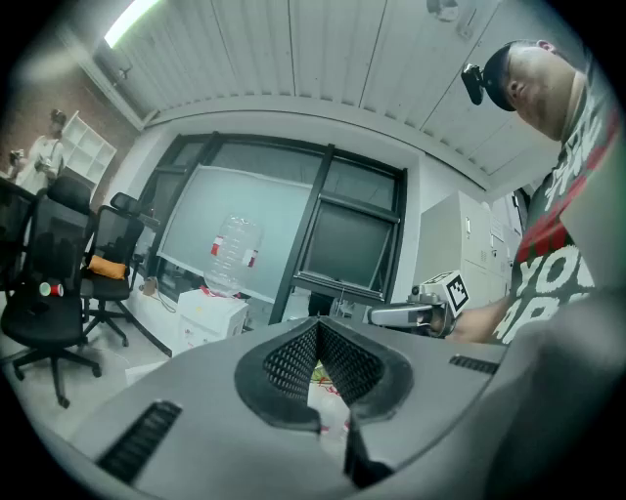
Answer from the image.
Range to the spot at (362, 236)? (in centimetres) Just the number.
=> 145.7
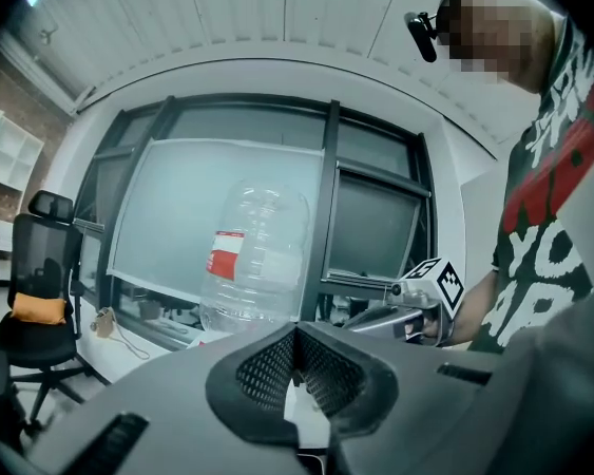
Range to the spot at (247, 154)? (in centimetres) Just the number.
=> 111.3
